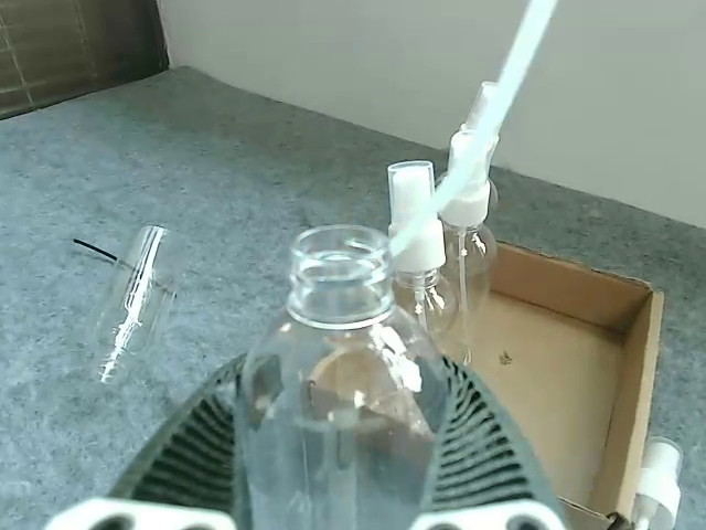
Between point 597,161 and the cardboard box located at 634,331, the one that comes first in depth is the cardboard box located at 634,331.
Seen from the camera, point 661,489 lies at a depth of 22.1 cm.
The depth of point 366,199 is 44.9 cm.
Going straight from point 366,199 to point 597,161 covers 20.6 cm.
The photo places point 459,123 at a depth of 50.1 cm.
